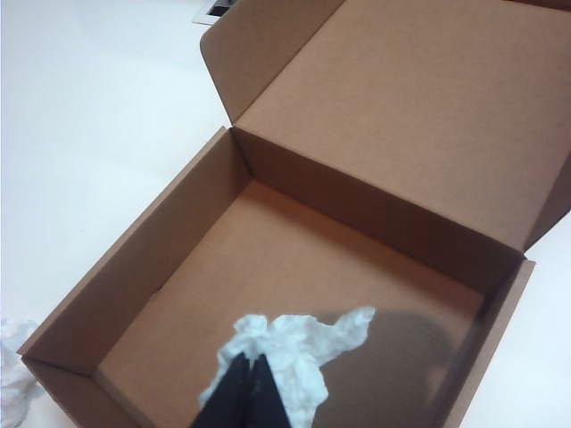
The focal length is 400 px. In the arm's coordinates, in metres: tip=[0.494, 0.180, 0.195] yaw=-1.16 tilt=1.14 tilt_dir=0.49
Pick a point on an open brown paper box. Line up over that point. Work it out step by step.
Open brown paper box: pixel (294, 259)
Spot straight below the gripper: below the image
Error right in the image ≈ -0.019 m
Error up in the image ≈ 0.107 m
Image right, in the arm's axes = (cos(yaw), sin(yaw)) = (cos(-1.16), sin(-1.16)) = (0.399, -0.917)
Image up, in the arm's axes = (-sin(yaw), cos(yaw)) = (0.917, 0.399)
Move = error right · image right + error up · image up = -0.019 · (0.399, -0.917) + 0.107 · (0.917, 0.399) = (0.091, 0.060) m
Goal = tip + move = (0.494, 0.180) + (0.091, 0.060) = (0.585, 0.240) m
Length of the move = √(0.091² + 0.060²) = 0.109 m
Lined up already (within 0.02 m)? 0.109 ≥ 0.02, so no
